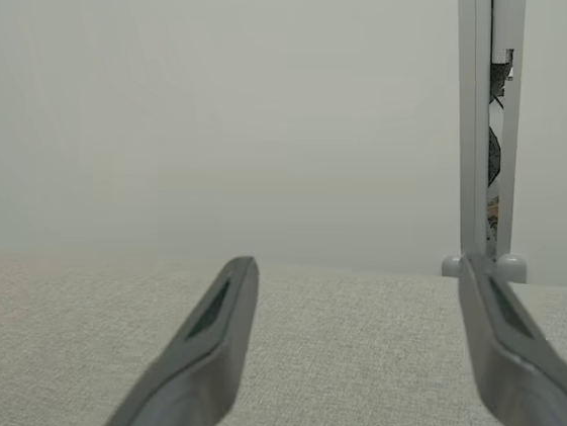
Pixel <504, 377> appears at a camera distance of 75mm.
Pixel <73, 295> appears at a camera distance of 434mm.
Pixel <29, 81> appears at a camera distance of 805mm.
Pixel <121, 132> appears at a camera distance of 775mm.
Pixel <230, 241> appears at a camera distance of 779mm.
Pixel <369, 193> appears at a camera distance of 660mm.
The distance from the camera to pixel <258, 184> is 721mm.
Going straight from pixel <369, 193> to pixel <258, 184> covers 162mm.
